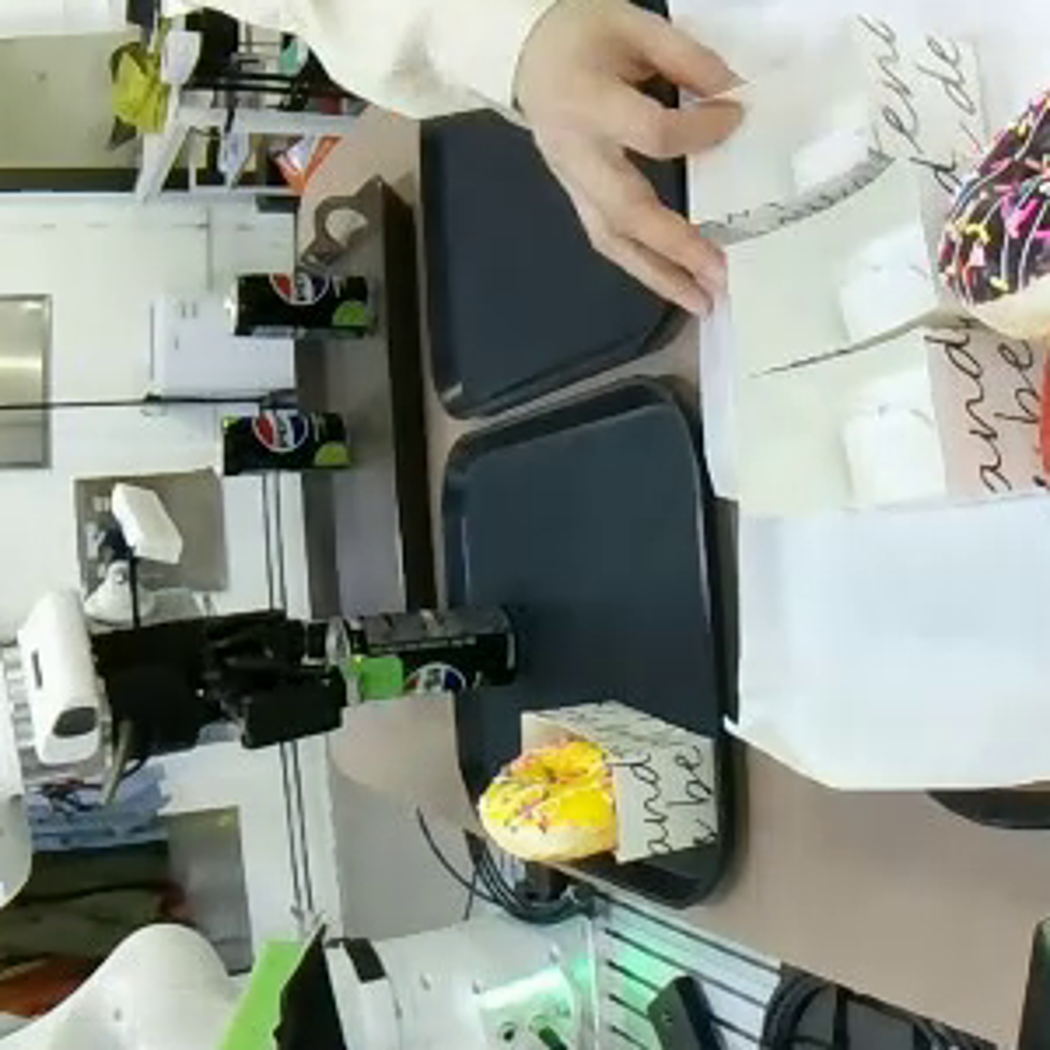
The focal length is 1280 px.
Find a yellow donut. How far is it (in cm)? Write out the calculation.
Pixel: (547, 810)
Edges: (536, 750), (558, 860)
Apparent span = √((558 − 536)² + (860 − 750)²) = 112 px
Physical span ≈ 5.3 cm
Distance = focal length × physical span / apparent span = 1280 × 5.3 / 112 = 60.6 cm
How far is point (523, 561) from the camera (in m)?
0.727
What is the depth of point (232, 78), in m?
2.276
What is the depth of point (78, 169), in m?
3.223
